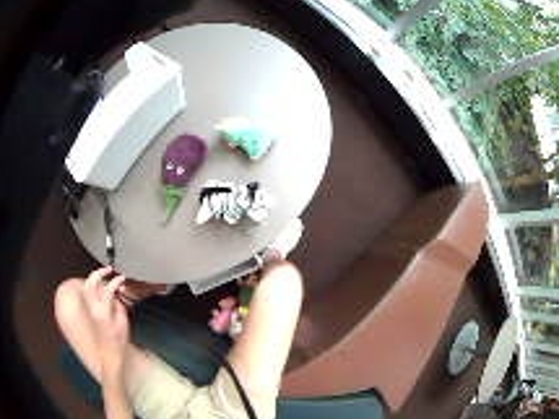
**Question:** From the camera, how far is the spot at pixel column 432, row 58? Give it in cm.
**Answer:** 91.5 centimeters from the camera.

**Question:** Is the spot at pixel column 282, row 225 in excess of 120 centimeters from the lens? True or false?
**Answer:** false

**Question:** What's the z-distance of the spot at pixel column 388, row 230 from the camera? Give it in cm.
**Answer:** Roughly 107.3 centimeters from the viewpoint.

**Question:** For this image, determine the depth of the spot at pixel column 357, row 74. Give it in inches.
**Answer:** Roughly 49.2 inches from the viewpoint.

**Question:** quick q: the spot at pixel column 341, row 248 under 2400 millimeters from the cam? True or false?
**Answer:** true

